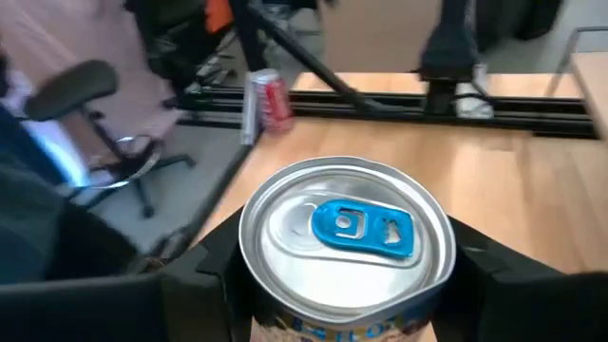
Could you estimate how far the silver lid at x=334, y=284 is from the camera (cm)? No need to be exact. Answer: 7
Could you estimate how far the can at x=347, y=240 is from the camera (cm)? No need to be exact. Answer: 8
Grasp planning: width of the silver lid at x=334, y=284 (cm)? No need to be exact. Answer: 5
